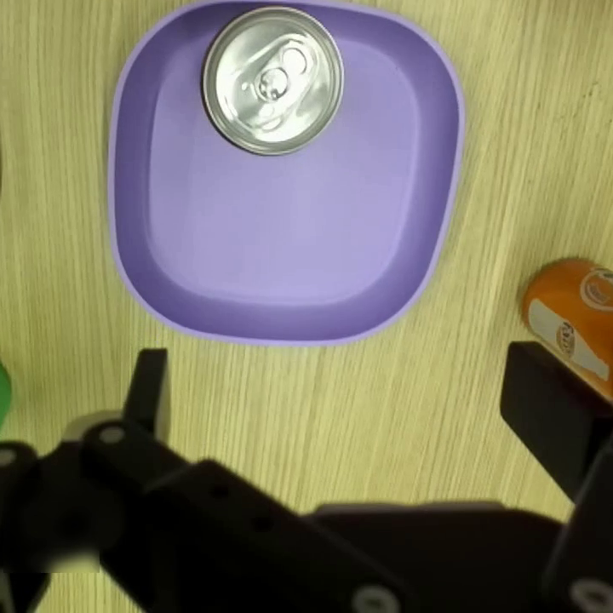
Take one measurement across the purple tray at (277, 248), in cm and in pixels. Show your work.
Real size ≈ 18.5 cm
Edges: (109, 158), (455, 183)
Apparent size = sqrt((455 - 109)^2 + (183 - 158)^2) = 347 px
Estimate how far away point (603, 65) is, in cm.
34.0
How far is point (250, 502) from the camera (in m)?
0.091
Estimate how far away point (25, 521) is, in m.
0.102
